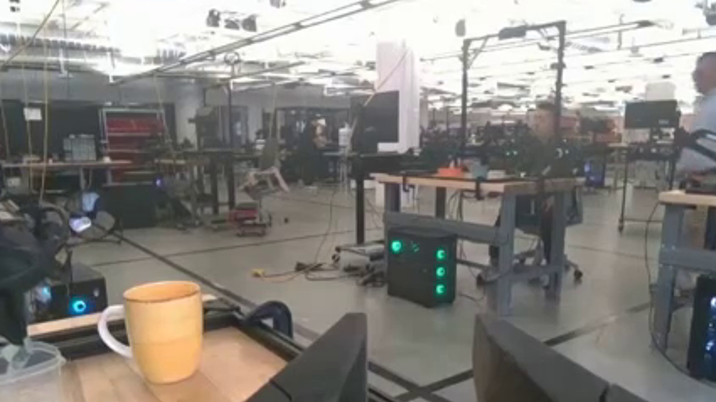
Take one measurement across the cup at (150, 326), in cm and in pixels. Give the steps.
True span ≈ 11.0 cm
Opposite edges: (150, 285), (150, 380)
Apparent span = 380 - 285 = 95 px
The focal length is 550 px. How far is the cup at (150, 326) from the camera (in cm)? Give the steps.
Distance from the camera = focal length · true span / apparent span = 550 · 11.0 / 95 = 63.7 cm
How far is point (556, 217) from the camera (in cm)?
378.0
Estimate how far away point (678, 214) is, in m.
2.949
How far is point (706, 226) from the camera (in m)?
2.937
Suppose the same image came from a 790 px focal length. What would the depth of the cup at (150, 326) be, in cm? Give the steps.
Distance from the camera = focal length · true span / apparent span = 790 · 11.0 / 95 = 91.5 cm
